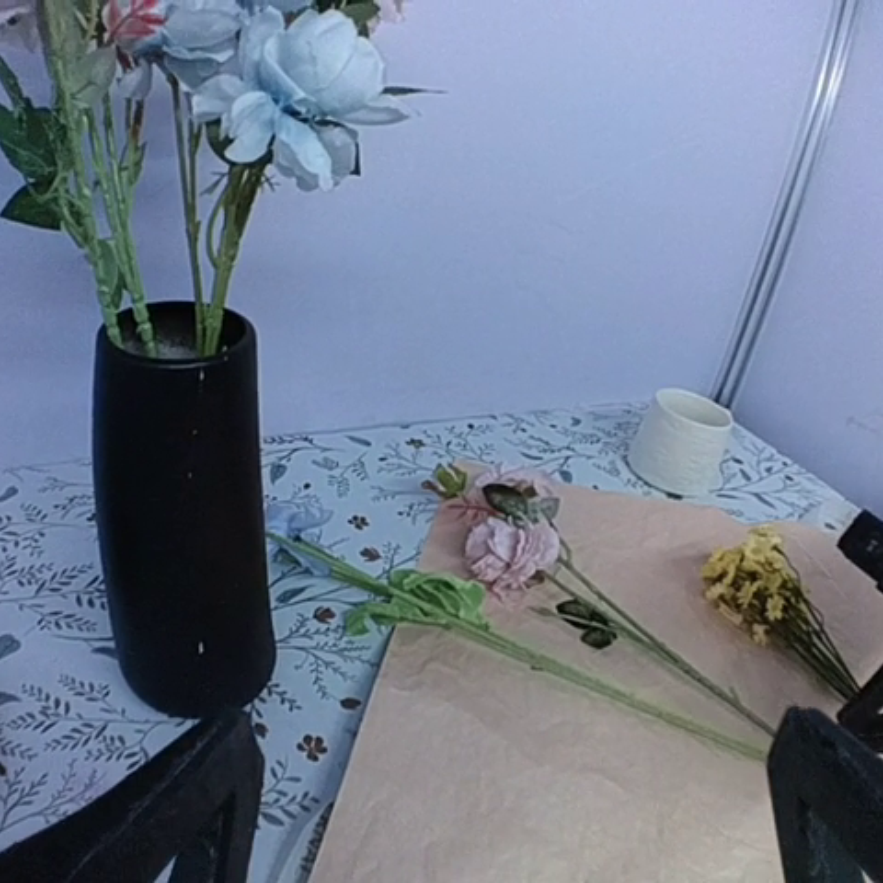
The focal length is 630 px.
A crop window starts centred on the image; to move it farther from the black vase, should it slide right or left?
Answer: right
Using top-left origin pixel coordinates, which of the black vase or the pale blue bloom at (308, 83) has the minimum vertical coordinate?
Answer: the pale blue bloom
If the pale blue bloom had to be moved to sit on the centre marker, should it go right or left?
Answer: right
Scanning this photo from top to bottom, which of the black vase or the pale blue bloom do you reach last?
Answer: the black vase
To bring the pale blue bloom to the middle of the view, should the viewport pan right or left?
Answer: left
